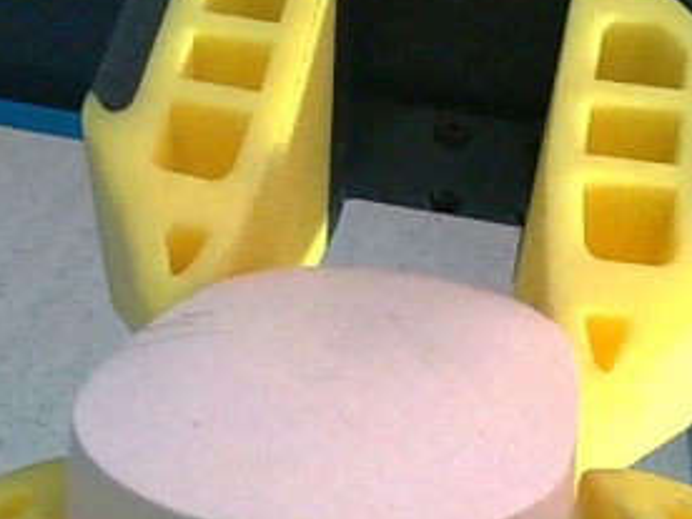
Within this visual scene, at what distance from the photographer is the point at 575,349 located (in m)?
0.101

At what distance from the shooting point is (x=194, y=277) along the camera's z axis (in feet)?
0.347

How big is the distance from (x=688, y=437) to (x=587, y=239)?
1.581 ft

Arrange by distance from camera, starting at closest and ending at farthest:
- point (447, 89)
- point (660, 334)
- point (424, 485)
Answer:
point (424, 485) → point (660, 334) → point (447, 89)

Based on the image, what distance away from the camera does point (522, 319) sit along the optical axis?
9.6cm

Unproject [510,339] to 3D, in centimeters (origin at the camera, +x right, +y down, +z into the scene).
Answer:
(1.5, 0.7, 9.2)

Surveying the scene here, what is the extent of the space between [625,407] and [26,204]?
2.137 feet

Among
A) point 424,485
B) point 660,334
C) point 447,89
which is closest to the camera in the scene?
point 424,485

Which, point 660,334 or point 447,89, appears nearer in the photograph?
point 660,334

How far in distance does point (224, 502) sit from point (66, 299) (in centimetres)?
57.1

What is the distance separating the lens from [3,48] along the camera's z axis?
2.674 ft

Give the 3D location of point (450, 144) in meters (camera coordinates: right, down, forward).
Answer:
(0.018, -0.020, 0.169)

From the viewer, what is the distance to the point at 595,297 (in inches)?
4.03

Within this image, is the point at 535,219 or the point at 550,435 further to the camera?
the point at 535,219

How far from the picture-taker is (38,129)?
81.6 centimetres

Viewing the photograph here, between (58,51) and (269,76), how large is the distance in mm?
740

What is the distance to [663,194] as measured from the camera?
10.8 cm

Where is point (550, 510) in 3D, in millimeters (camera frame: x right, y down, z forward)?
(15, 18, 73)

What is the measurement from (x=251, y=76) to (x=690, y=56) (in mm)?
54

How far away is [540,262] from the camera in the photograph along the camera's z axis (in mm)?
107

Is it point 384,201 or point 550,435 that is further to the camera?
point 384,201

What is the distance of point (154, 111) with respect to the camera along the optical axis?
11.5 cm

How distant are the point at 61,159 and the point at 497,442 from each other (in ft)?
2.355
